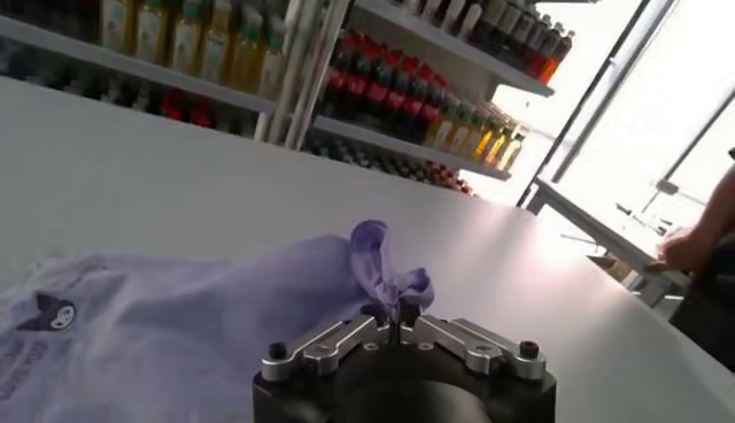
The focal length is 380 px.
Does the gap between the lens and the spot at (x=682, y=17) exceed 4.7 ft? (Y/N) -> Y
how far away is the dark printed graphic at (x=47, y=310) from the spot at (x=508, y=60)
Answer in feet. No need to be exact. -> Straight line: 5 ft.
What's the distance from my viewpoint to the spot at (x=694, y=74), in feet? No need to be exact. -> About 9 ft.
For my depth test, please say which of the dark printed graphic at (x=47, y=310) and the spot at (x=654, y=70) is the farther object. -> The spot at (x=654, y=70) is the farther one.
